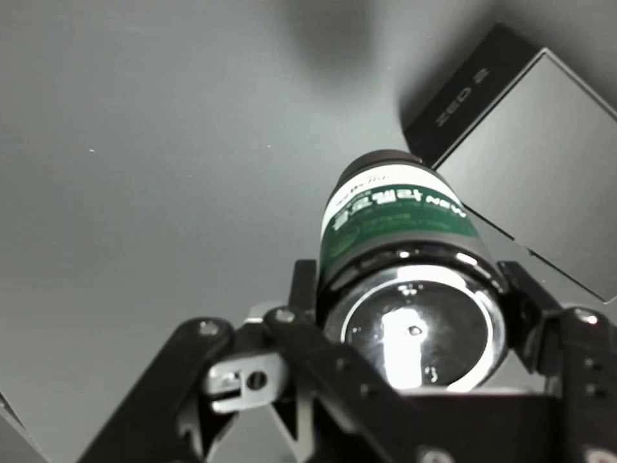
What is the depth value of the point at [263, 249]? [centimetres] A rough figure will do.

About 44 centimetres

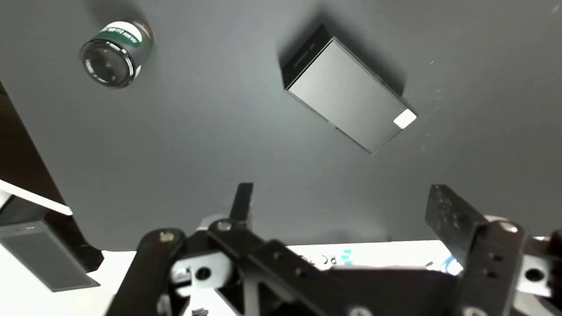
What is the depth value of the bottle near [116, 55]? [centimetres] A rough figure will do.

About 38 centimetres

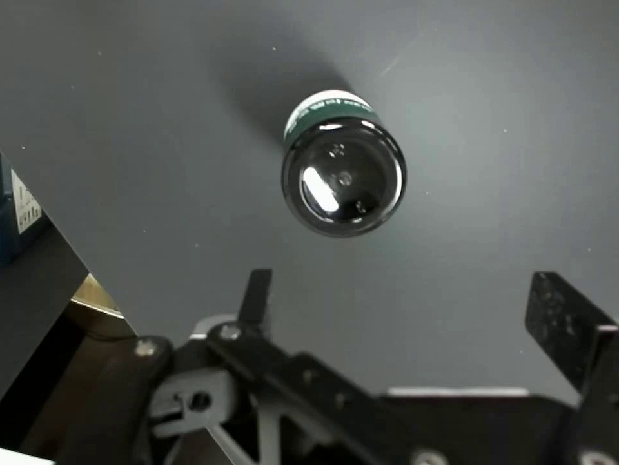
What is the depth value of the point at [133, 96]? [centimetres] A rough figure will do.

About 33 centimetres

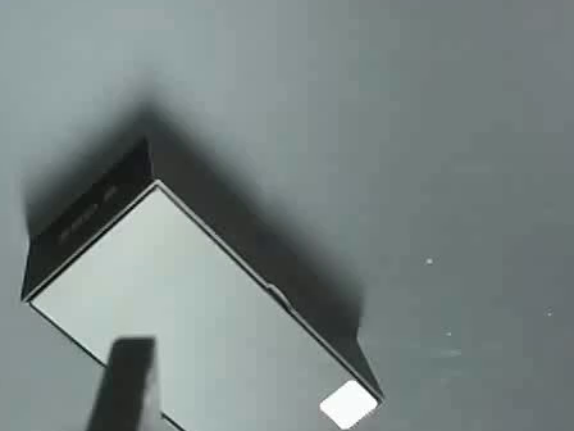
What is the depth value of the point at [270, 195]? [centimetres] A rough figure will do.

About 58 centimetres

